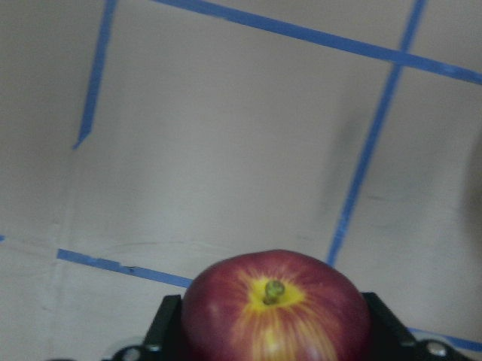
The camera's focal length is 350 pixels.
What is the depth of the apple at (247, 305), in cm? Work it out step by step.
Physical span ≈ 7.1 cm
Edges: (183, 305), (367, 305)
Apparent span = 367 − 183 = 184 px
Depth = focal length × physical span / apparent span = 350 × 7.1 / 184 = 13.5 cm
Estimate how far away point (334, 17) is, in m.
0.311
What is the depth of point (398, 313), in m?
0.366
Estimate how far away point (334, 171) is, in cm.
33.7
